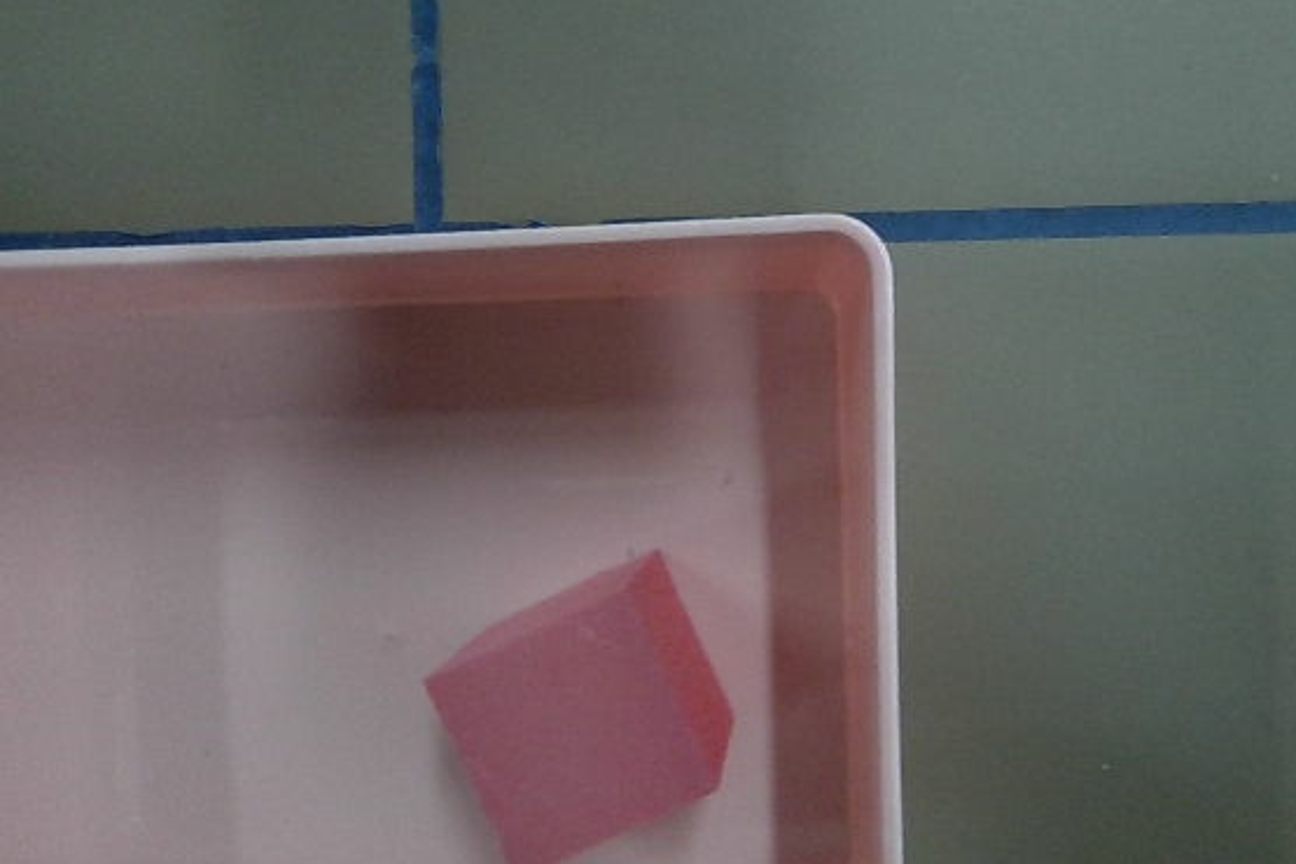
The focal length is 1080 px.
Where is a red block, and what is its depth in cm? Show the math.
Pixel: (584, 711)
Edge pixels: (467, 771), (707, 659)
Apparent span = sqrt((707 - 467)^2 + (771 - 659)^2) = 265 px
Real span ≈ 7.7 cm
Depth = focal length * real span / apparent span = 1080 * 7.7 / 265 = 31.4 cm
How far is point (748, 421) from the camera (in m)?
0.354
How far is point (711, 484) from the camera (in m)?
0.355
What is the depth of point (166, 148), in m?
0.370
